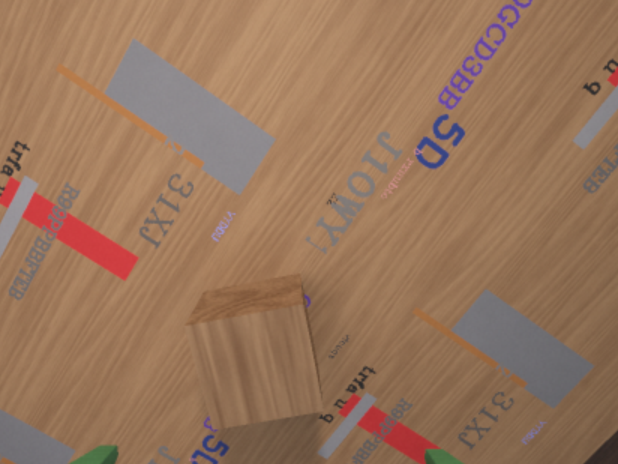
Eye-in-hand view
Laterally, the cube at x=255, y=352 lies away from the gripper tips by 1.2 cm to the left.
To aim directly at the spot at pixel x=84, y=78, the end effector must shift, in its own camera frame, up.
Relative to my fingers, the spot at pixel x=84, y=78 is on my left.
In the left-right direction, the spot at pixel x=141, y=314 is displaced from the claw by 8.8 cm to the left.
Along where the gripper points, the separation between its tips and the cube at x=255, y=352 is 9.4 cm.
